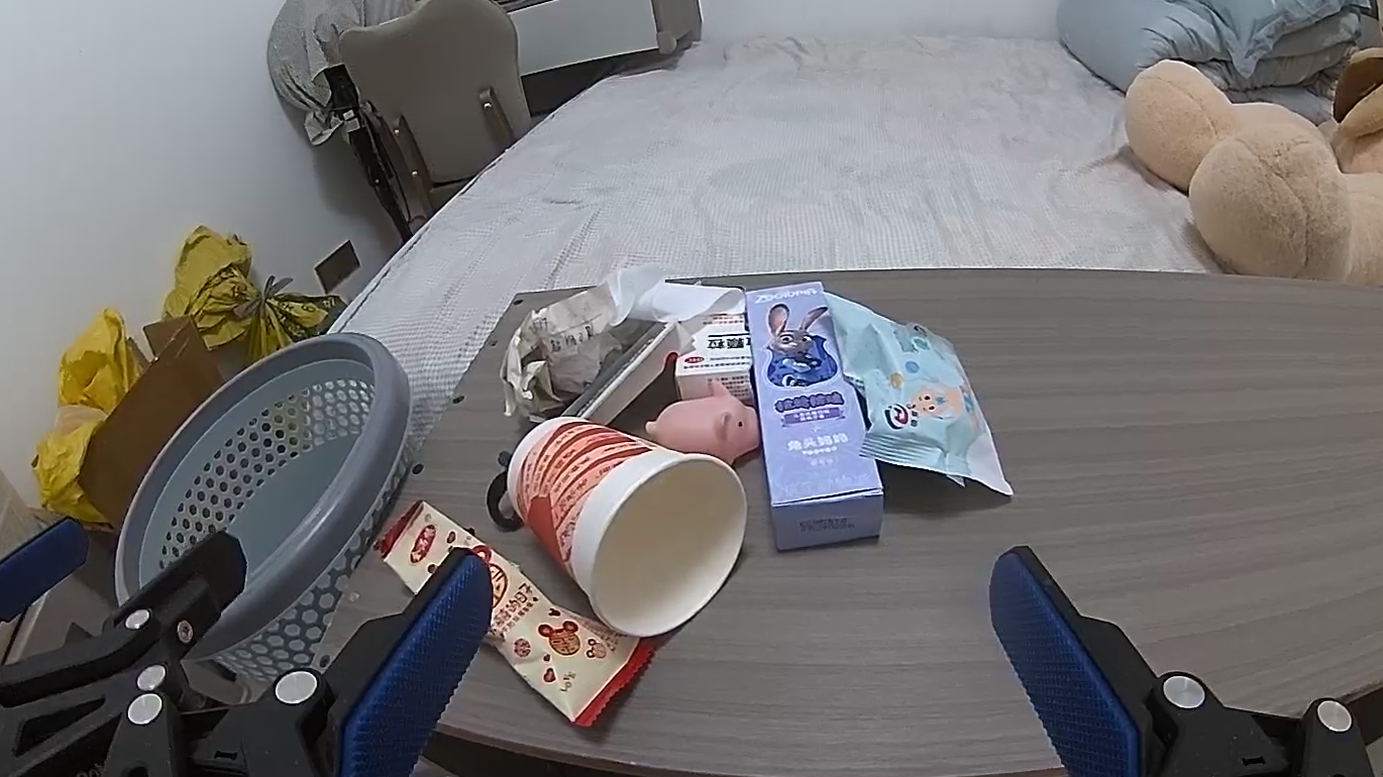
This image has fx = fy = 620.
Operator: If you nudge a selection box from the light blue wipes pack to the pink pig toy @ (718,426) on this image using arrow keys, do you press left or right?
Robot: left
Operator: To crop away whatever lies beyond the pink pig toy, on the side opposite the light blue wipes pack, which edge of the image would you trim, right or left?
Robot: left
